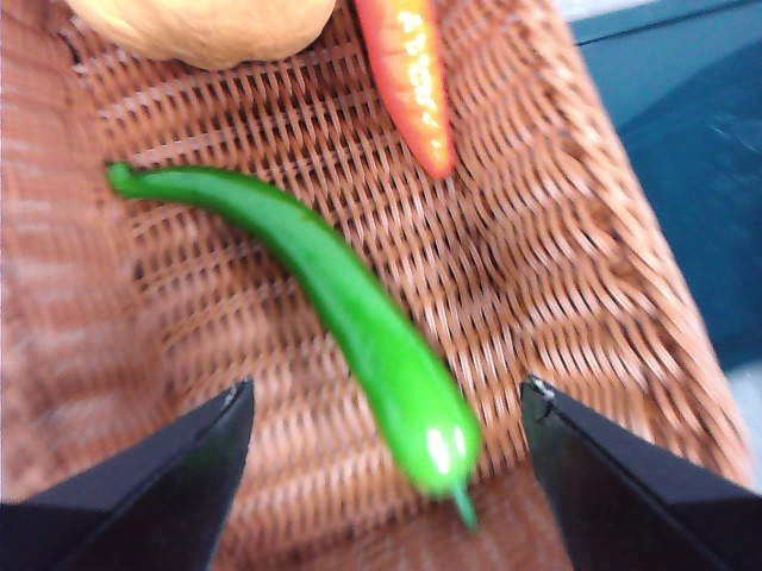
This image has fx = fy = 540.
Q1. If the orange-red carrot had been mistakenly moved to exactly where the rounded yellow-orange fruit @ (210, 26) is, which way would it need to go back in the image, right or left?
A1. right

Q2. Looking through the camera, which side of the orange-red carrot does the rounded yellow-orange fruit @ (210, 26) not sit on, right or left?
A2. right

